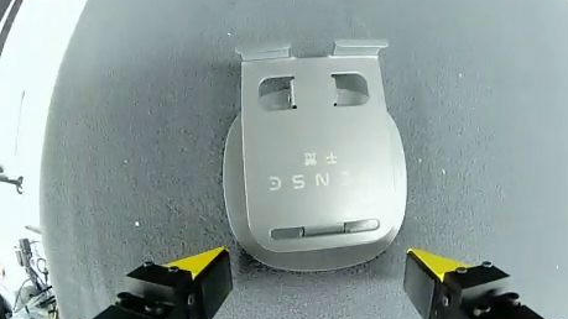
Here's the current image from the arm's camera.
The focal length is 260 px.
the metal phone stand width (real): 8.3 cm
